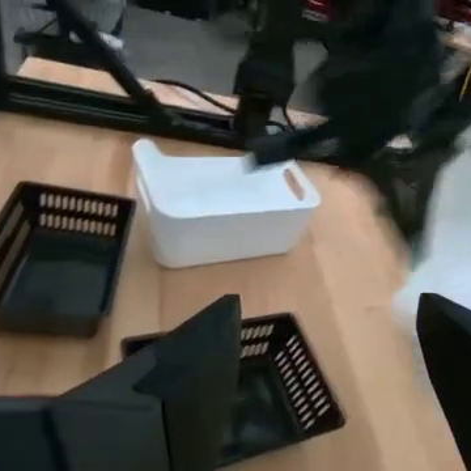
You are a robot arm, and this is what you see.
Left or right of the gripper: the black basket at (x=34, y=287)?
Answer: left
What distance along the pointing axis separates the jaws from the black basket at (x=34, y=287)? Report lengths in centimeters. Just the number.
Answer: 25.4
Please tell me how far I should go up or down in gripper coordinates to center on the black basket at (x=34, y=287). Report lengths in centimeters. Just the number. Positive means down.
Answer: 12.5
